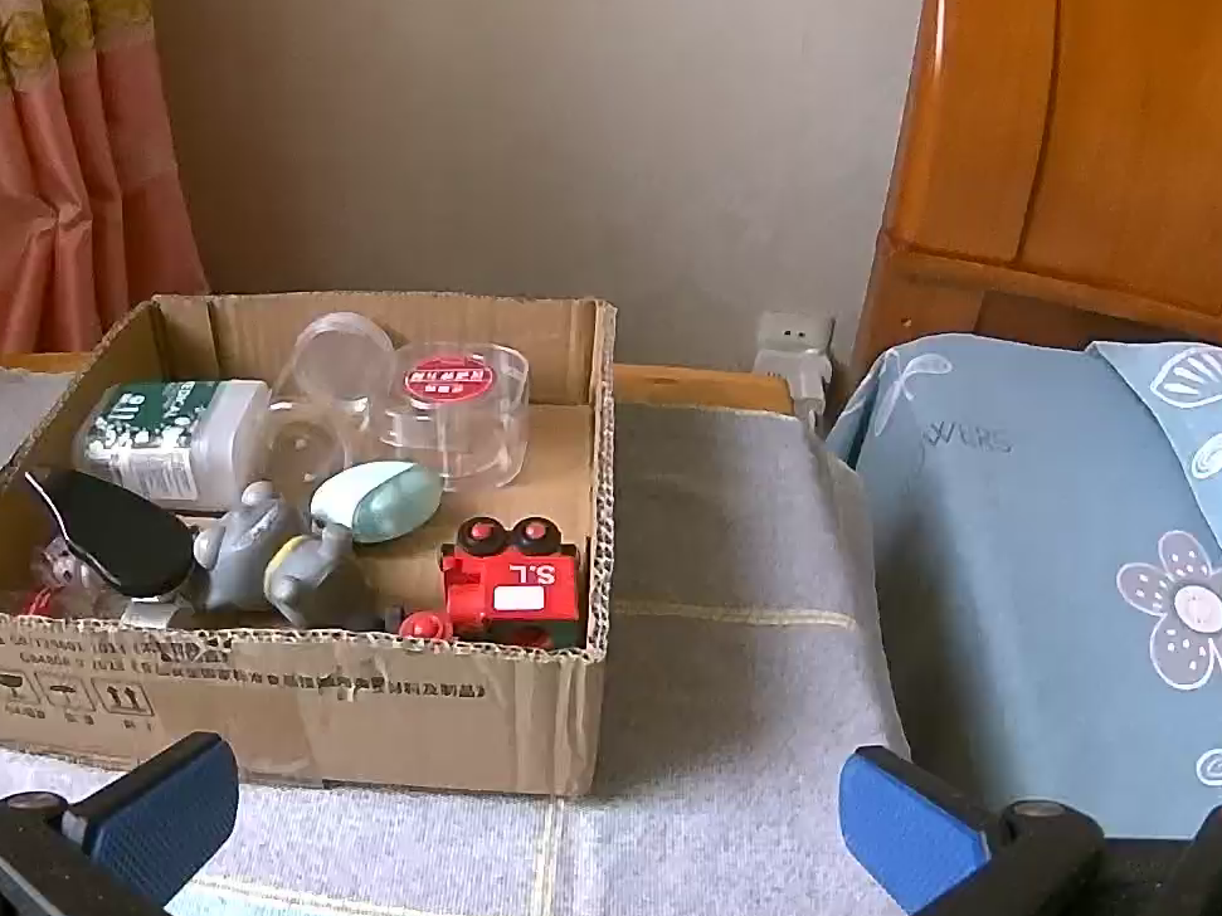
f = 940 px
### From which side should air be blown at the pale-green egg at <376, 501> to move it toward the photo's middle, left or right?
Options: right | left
left

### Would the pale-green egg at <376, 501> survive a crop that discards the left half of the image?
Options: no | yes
no

